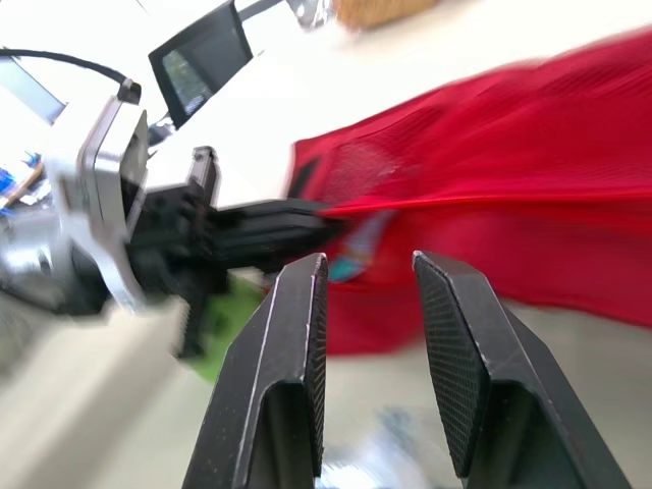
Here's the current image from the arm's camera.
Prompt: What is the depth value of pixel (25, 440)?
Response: Approximately 28.1 cm

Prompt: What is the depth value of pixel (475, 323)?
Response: Approximately 6.6 cm

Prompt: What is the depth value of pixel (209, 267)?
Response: Approximately 21.4 cm

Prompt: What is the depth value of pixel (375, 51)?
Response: Approximately 41.3 cm

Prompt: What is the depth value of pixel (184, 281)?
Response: Approximately 20.7 cm

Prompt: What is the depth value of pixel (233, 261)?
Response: Approximately 21.1 cm

